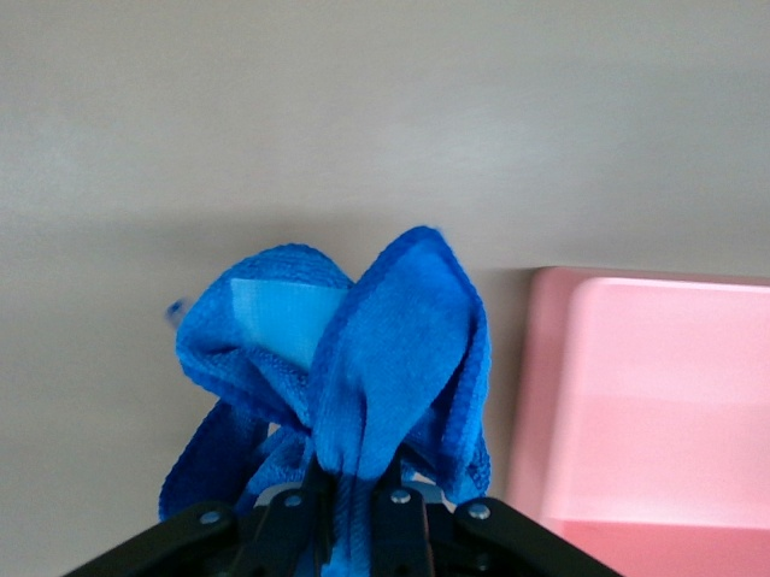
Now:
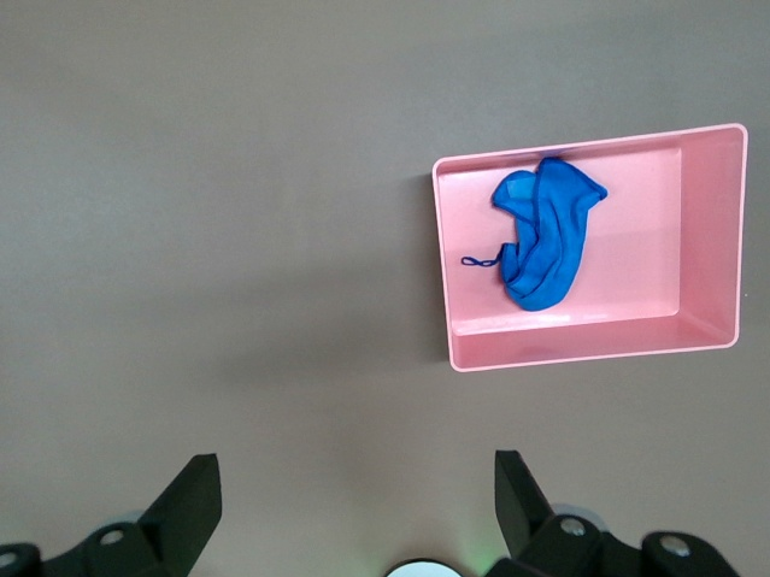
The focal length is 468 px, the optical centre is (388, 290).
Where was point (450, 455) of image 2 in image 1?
out of view
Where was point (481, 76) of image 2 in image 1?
[635, 136]
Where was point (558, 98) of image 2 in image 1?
[745, 195]
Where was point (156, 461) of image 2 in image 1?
out of view
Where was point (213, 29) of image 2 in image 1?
out of view
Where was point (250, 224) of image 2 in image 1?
hidden
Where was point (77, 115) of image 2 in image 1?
out of view
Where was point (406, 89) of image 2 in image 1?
[509, 132]
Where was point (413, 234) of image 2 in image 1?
hidden
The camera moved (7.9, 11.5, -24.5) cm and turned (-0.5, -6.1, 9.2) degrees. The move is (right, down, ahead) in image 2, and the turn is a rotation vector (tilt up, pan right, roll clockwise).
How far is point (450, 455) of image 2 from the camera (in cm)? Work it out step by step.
In image 1: out of view, so can't triangulate
Estimated depth ~ 67.4 cm
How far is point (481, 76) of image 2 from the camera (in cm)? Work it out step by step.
In image 1: (635, 136)
Lens distortion: small
Corrected for the turn = (635, 136) rotated by (0.5, 6.1, -9.2) degrees = (673, 77)
Disparity in x = 673 - 481 = 192 px
Pixels from centre = 673 - 388 = 285 px
Depth = (focal length * move right - pixels from centre * move ahead) / disparity = (468 * 7.9 - 285 * (-24.5)) / 192 = (3697.2 - (-6982.5)) / 192 = 10679.7 / 192 = 55.6 cm
